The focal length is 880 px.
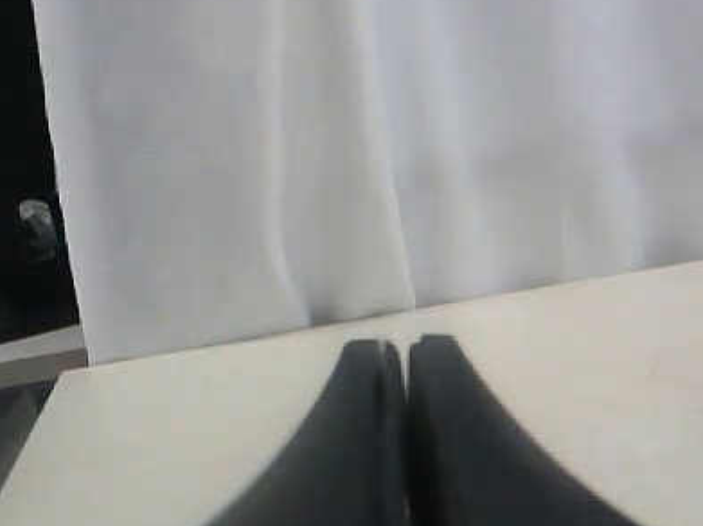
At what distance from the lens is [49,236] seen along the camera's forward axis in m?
0.892

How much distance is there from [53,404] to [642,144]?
19.76 inches

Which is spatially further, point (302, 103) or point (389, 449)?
point (302, 103)

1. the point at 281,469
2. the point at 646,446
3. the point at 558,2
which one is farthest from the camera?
the point at 558,2

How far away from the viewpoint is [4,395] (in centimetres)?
81.7

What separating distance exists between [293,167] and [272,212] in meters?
0.040

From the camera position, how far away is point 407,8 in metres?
0.651

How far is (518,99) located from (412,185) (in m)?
0.108

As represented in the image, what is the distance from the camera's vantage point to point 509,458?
0.274 feet

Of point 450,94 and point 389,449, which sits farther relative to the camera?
point 450,94

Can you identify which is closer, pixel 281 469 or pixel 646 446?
pixel 281 469

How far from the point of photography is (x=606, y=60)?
0.670 m

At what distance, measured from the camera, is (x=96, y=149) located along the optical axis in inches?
26.85

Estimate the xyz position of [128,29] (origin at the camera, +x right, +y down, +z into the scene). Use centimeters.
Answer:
(-16.2, -17.1, 64.8)

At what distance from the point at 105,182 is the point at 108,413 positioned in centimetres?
17.4

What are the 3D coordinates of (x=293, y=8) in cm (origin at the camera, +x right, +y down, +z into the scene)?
(-4.2, -18.8, 64.5)

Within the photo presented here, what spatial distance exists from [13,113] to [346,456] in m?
0.816

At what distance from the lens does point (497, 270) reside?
734mm

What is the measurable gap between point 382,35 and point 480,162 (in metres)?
0.130

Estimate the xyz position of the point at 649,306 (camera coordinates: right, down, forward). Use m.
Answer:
(0.228, 0.033, 0.669)

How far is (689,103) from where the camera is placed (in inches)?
26.96

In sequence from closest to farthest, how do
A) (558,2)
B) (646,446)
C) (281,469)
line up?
(281,469) < (646,446) < (558,2)

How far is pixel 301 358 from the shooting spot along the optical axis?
695 millimetres
